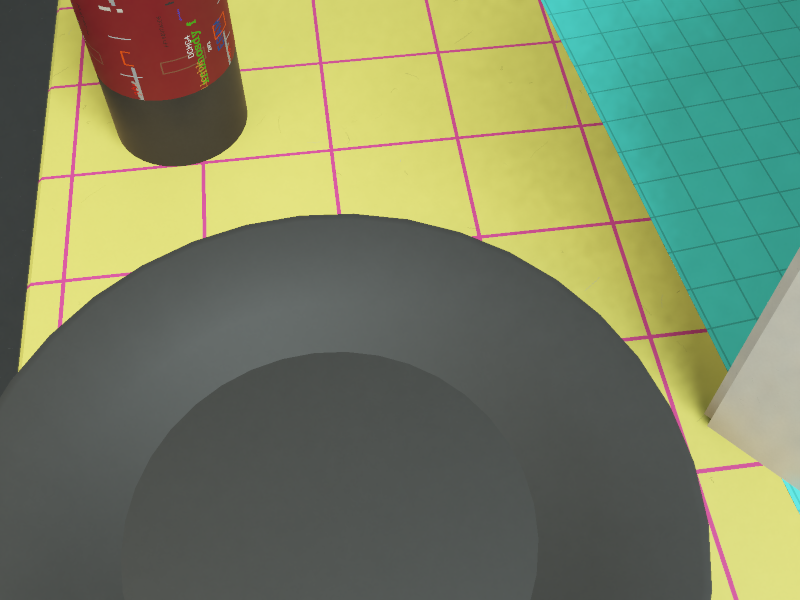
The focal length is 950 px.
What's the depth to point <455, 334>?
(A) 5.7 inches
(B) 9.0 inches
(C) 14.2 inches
C
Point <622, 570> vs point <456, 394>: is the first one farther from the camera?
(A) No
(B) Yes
A
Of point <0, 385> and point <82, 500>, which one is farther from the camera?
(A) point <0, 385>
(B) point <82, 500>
A
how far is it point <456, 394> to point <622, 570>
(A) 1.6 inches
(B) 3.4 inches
B
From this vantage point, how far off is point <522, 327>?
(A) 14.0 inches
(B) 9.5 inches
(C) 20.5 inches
A
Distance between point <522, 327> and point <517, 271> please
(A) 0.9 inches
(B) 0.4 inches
A
